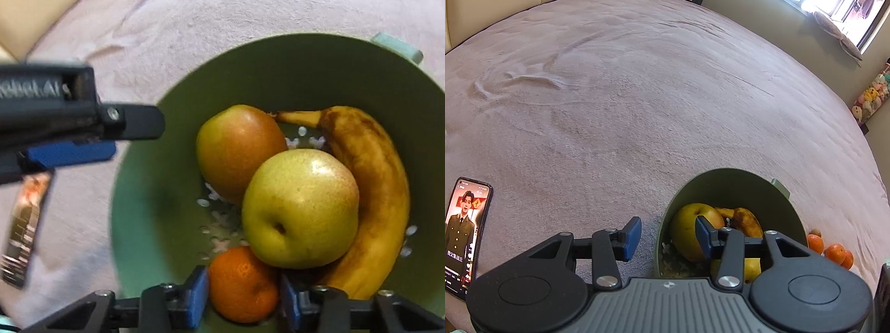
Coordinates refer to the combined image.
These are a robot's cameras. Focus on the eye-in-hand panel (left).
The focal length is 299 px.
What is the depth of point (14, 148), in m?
0.072
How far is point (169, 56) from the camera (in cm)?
33.2
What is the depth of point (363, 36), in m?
0.251
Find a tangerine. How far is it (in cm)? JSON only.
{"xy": [243, 285], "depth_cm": 13.1}
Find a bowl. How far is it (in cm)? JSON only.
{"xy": [138, 190], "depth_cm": 17.9}
